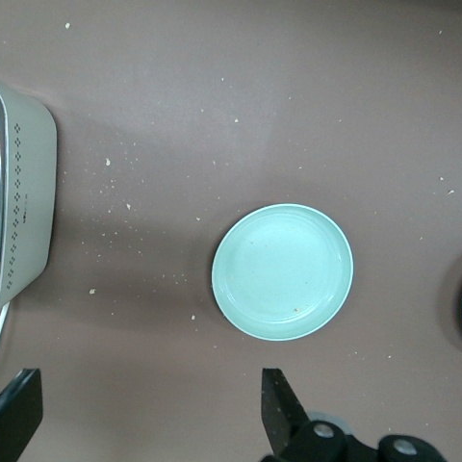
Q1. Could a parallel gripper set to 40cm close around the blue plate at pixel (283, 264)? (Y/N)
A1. Y

